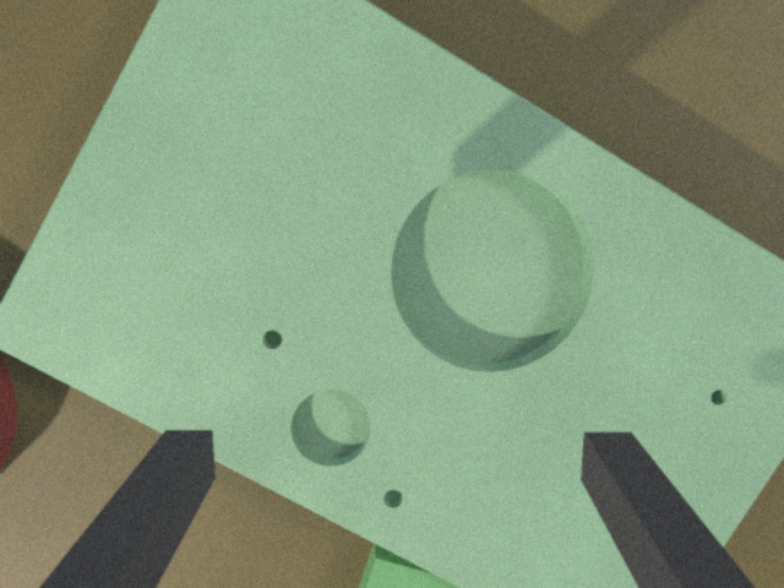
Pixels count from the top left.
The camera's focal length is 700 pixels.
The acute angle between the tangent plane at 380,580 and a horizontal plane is 0 degrees.
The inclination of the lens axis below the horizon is 81 degrees.
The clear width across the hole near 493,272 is 0.052 m.
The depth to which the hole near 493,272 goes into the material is 0.008 m.
